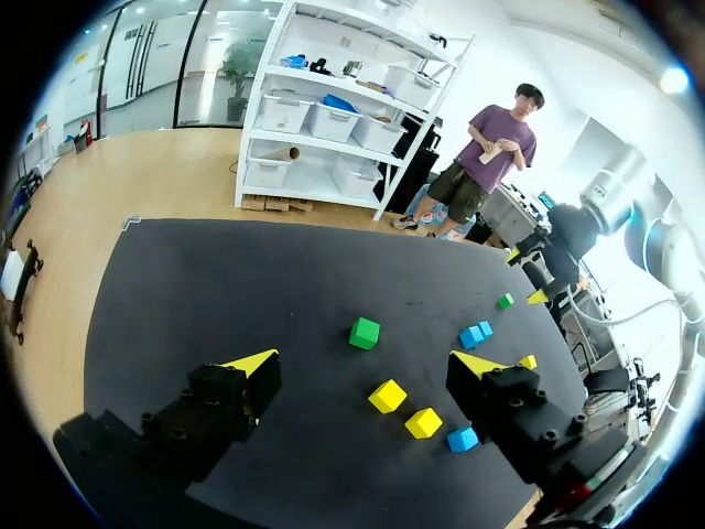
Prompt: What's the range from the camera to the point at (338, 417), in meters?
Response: 0.232 m, roughly.

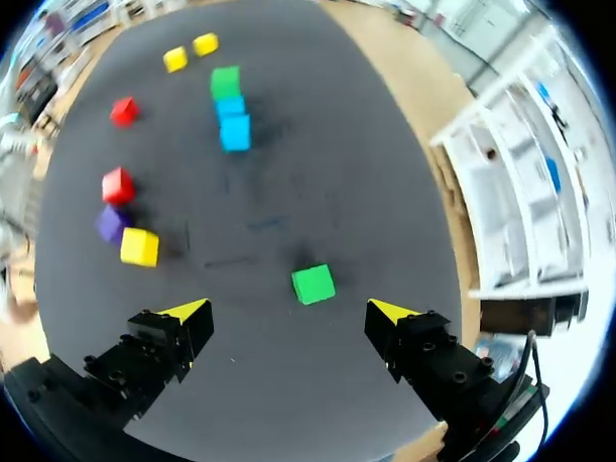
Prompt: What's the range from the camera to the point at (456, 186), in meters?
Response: 1.166 m, roughly.

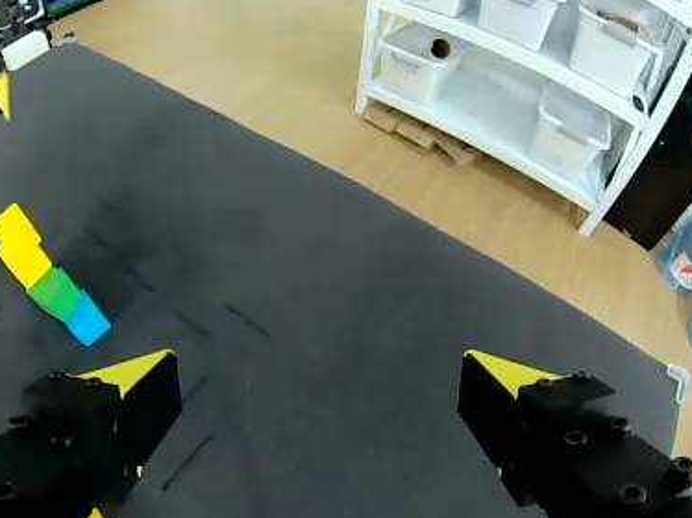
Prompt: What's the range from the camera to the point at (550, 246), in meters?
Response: 1.271 m, roughly.

